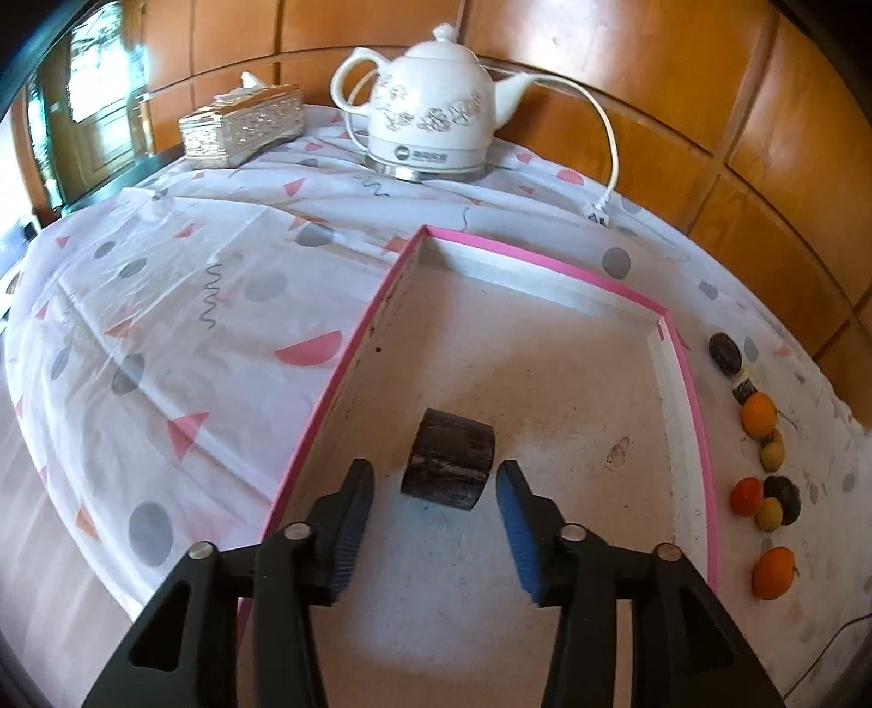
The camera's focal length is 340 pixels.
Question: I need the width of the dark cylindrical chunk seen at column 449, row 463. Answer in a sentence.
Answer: A grasp on the dark cylindrical chunk seen at column 449, row 463 requires a jaw opening of about 1.1 inches.

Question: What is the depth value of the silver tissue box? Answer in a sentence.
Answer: The silver tissue box is at a depth of 11.8 inches.

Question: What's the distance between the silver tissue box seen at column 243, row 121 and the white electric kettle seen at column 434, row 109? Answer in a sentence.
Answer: The straight-line distance between the silver tissue box seen at column 243, row 121 and the white electric kettle seen at column 434, row 109 is 10.8 inches.

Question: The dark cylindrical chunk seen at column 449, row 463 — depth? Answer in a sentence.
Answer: The camera sees the dark cylindrical chunk seen at column 449, row 463 at a depth of 4.3 inches.

